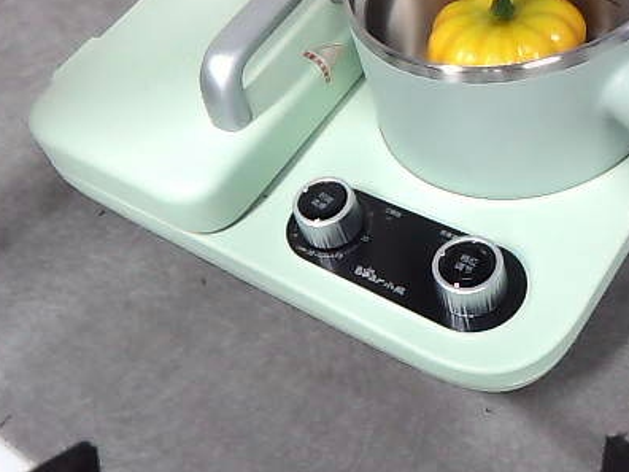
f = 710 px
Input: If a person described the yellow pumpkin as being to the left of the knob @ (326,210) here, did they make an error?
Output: Yes
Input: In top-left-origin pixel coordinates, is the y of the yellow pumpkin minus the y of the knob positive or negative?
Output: Negative
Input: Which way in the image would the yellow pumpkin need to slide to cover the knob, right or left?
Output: Left
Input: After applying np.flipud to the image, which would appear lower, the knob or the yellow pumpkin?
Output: The yellow pumpkin
